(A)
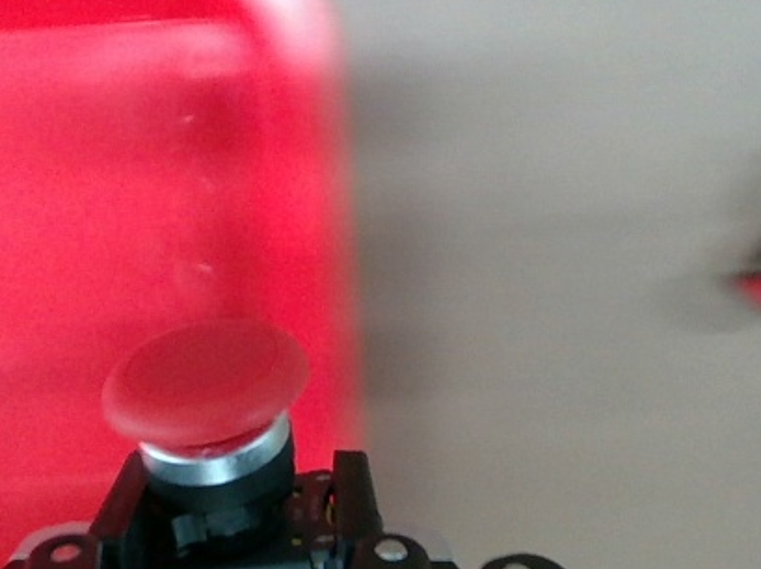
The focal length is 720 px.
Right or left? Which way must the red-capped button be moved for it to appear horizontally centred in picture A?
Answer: Right.
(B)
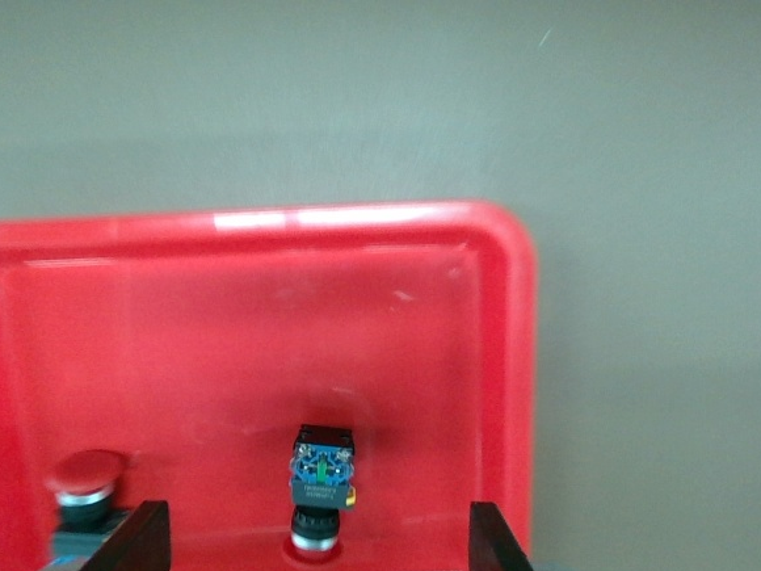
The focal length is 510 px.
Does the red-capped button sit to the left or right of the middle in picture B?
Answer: Left.
